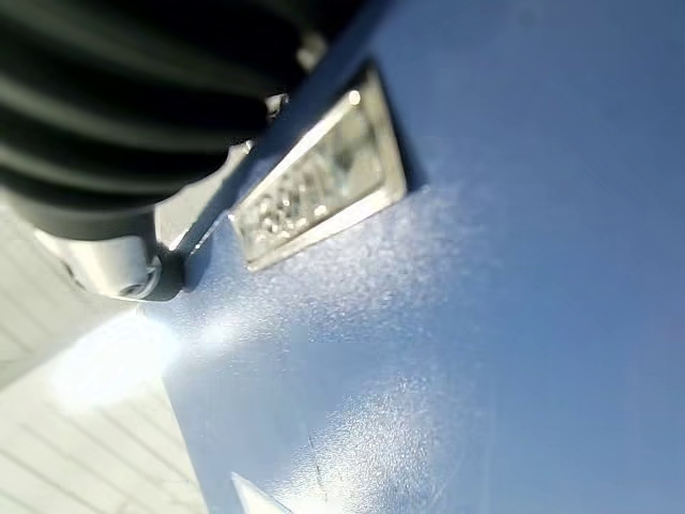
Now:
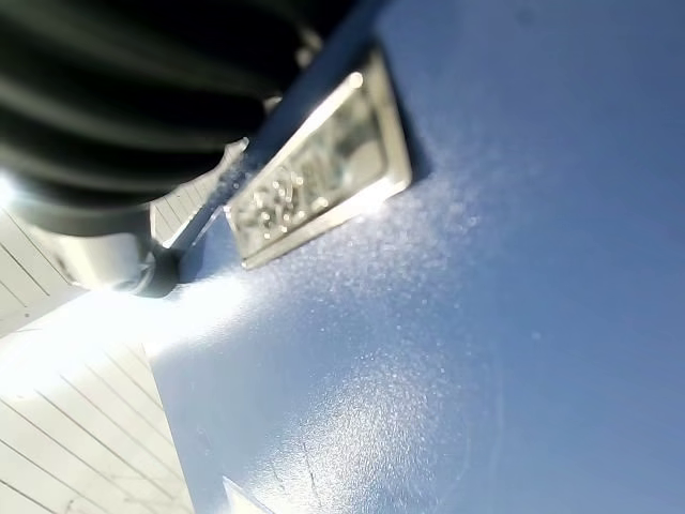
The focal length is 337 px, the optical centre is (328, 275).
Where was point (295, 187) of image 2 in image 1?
moved
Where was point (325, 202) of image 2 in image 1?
moved
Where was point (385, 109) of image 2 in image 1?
moved
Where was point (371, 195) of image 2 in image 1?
moved
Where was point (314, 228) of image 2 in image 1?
moved
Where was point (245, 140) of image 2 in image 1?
on the gripper
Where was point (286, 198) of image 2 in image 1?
moved
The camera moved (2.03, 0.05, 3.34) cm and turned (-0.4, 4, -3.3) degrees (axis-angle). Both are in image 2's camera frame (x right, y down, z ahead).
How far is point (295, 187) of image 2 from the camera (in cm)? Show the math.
Match in image 1: it moved, so can't triangulate
Depth by eye ≈ 8.2 cm
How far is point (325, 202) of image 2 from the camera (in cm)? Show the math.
Match in image 1: it moved, so can't triangulate
Depth by eye ≈ 7.9 cm
